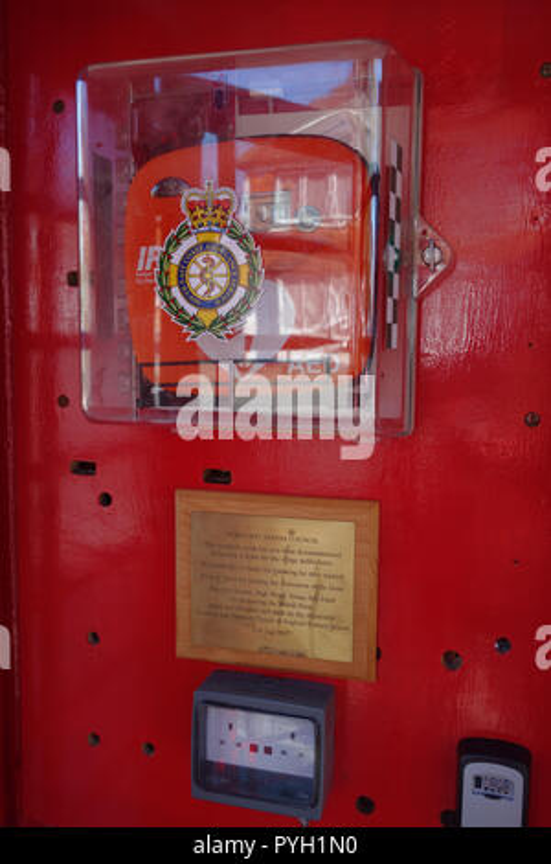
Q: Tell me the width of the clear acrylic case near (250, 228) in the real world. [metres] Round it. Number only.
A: 0.37
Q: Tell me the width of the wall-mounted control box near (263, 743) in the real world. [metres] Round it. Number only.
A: 0.15
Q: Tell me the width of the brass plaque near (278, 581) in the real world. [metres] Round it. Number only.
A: 0.21
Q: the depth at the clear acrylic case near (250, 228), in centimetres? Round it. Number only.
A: 93
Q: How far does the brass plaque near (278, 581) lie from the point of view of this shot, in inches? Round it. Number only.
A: 39
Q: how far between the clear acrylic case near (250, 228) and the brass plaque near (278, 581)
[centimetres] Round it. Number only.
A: 36
